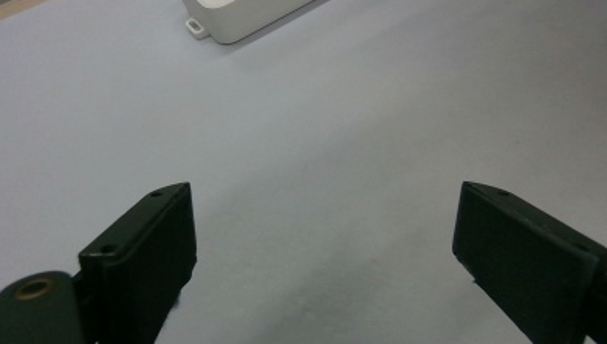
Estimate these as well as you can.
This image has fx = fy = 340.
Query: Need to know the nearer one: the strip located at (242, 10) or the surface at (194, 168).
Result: the surface at (194, 168)
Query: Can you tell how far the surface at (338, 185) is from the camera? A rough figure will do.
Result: around 6 inches
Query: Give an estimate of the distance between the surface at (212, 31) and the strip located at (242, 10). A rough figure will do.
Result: around 1 inch
